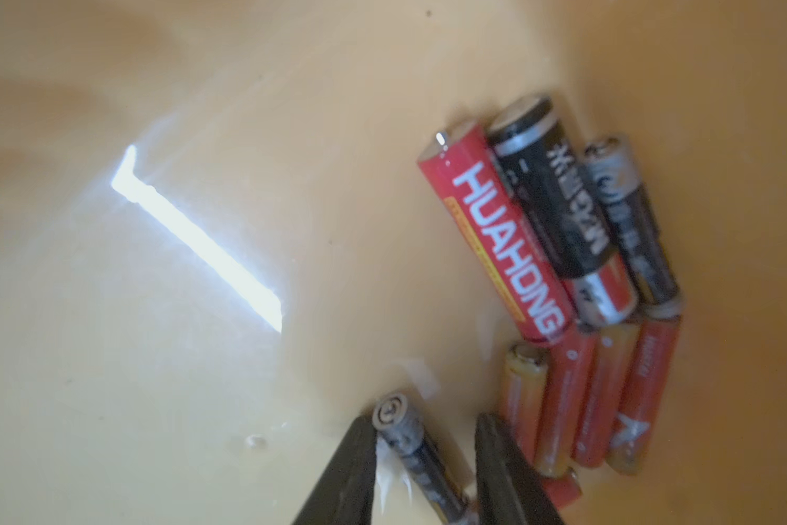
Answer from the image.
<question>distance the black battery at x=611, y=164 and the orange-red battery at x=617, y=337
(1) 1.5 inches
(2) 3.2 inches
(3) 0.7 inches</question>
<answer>(1) 1.5 inches</answer>
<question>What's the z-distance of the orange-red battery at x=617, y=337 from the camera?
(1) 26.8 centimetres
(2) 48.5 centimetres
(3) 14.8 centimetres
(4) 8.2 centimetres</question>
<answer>(4) 8.2 centimetres</answer>
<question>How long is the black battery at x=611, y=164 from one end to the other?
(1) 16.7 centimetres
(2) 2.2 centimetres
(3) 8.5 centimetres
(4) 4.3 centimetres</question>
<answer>(4) 4.3 centimetres</answer>
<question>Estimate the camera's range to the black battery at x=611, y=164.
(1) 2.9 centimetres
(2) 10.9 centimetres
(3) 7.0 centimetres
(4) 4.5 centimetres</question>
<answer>(3) 7.0 centimetres</answer>
